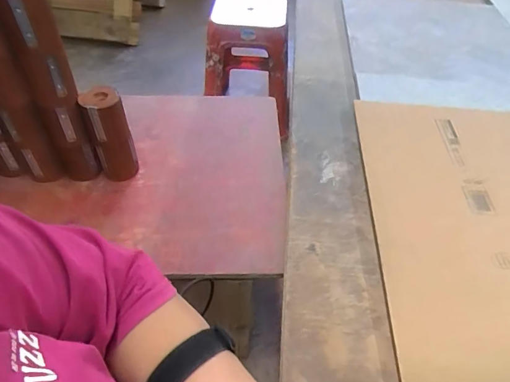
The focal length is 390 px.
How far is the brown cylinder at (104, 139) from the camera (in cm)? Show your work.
Endpoints: (95, 86), (123, 181)
Actual size ≈ 21.0 cm
Apparent size = √((123 − 95)² + (181 − 86)²) = 99 px
Distance = focal length × actual size ÷ apparent size = 390 × 21.0 ÷ 99 = 82.7 cm
